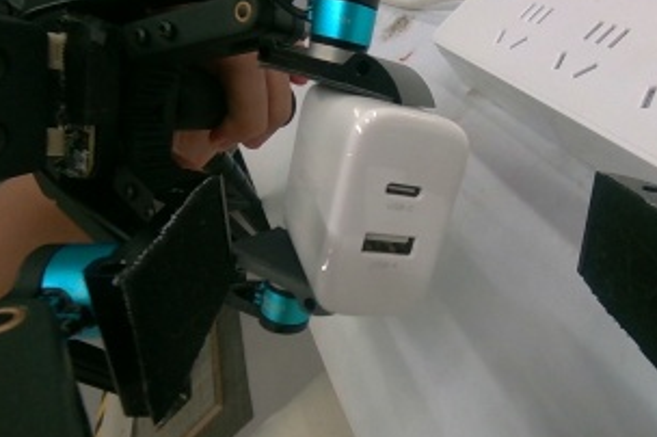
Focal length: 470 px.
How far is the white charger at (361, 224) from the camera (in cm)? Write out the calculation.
Real span ≈ 4.6 cm
Edge pixels: (341, 311), (391, 105)
Apparent span = √((391 - 341)² + (311 - 105)²) = 212 px
Depth = focal length · real span / apparent span = 470 · 4.6 / 212 = 10.2 cm
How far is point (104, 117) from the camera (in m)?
0.140
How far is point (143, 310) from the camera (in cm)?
7.0
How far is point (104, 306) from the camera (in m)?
0.067
